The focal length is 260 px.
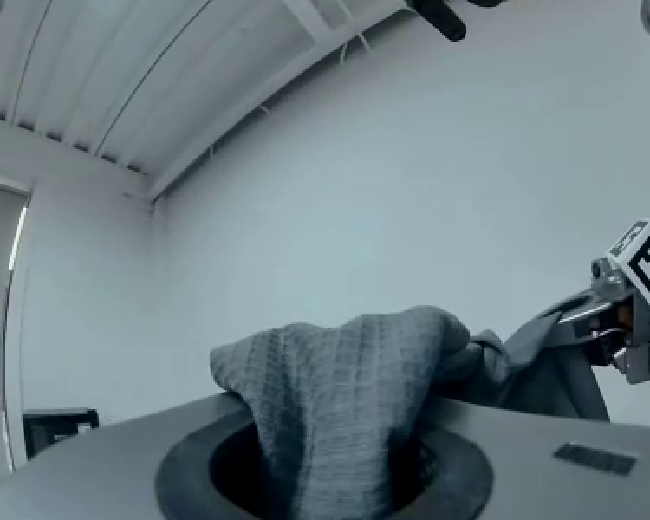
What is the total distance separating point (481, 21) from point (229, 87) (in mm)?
1537

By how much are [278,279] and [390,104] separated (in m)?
1.015

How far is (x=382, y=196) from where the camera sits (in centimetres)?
107.8

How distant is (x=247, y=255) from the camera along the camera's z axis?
1417mm

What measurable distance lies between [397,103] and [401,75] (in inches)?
6.98

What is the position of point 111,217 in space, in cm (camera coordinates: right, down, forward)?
(-167.4, -31.4, 167.2)

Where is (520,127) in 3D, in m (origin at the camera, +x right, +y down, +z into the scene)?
(0.775, -0.503, 0.824)

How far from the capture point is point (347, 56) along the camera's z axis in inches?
50.54

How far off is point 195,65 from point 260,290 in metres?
1.423

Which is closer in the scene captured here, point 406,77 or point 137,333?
point 406,77

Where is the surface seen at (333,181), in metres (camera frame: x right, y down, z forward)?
(0.044, -0.375, 1.208)

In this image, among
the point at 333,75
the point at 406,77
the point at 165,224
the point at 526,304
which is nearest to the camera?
the point at 526,304

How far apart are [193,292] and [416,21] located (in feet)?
7.036

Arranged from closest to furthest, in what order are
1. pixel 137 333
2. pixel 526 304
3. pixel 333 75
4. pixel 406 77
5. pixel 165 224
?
1. pixel 526 304
2. pixel 406 77
3. pixel 333 75
4. pixel 137 333
5. pixel 165 224

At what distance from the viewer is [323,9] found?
974mm

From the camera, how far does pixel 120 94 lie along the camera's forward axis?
1.234 metres

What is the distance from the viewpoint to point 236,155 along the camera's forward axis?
1620 millimetres

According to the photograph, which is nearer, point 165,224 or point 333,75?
point 333,75

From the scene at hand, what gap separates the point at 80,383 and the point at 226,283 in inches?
48.12

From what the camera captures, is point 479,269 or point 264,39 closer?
point 479,269

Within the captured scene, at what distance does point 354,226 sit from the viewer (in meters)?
1.120

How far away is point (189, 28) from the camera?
1.014m

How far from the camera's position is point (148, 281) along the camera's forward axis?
1832 millimetres
